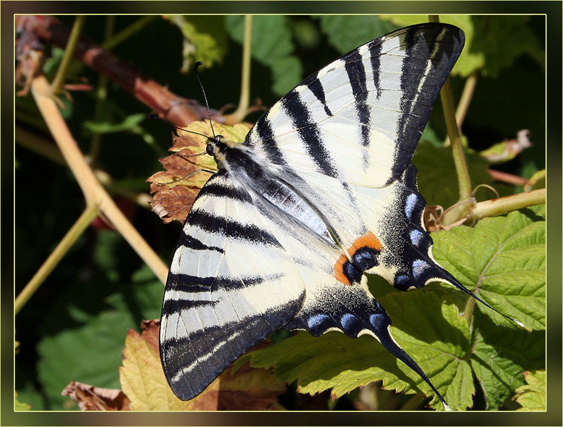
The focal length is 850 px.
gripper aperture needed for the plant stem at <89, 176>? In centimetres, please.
Approximately 0.3cm
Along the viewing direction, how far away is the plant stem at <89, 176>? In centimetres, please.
Approximately 14.6cm
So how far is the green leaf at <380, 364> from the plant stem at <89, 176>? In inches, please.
Approximately 2.4in
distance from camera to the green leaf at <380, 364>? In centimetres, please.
Approximately 12.1cm
